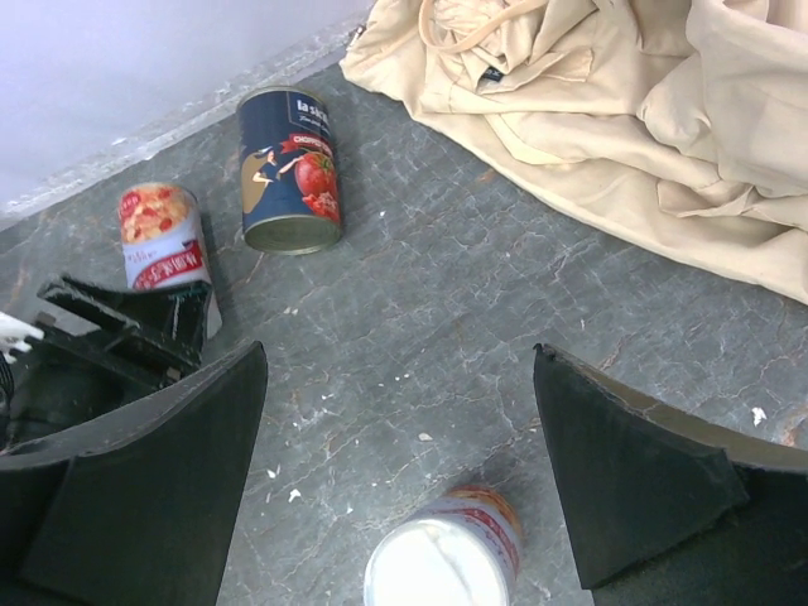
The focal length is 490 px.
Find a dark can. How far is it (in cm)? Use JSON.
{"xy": [291, 196], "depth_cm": 34.6}
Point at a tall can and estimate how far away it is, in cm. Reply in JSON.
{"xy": [158, 213], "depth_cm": 38.8}
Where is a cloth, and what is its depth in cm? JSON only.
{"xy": [649, 116], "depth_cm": 30.0}
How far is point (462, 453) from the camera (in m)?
0.341
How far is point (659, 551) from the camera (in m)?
0.078
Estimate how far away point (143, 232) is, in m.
0.383
